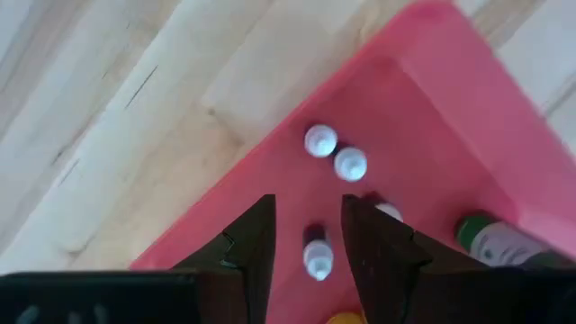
the red tray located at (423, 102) height off gripper centerline, wrist view:
24 millimetres up
gripper move toward the small bottle located at (320, 138):
8 millimetres right / 11 millimetres up / 60 millimetres forward
forward distance from fingertips along the tool axis to the green-labelled bottle located at (502, 247):
43 millimetres
the red tray offset from fingertips along pointing direction:
101 millimetres
lateral move to align with the green-labelled bottle located at (502, 247):
114 millimetres right
the red tray side relative to gripper (left/right):
Right
